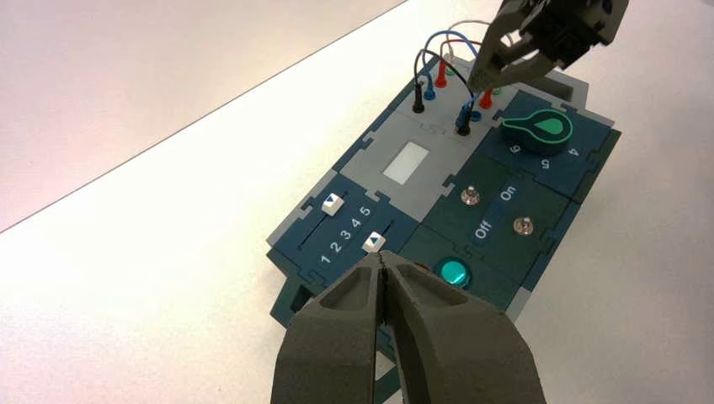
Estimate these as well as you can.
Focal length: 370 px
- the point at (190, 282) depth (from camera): 42 cm
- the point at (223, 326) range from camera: 39 cm
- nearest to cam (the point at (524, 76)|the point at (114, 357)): the point at (524, 76)
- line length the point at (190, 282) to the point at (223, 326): 7 cm
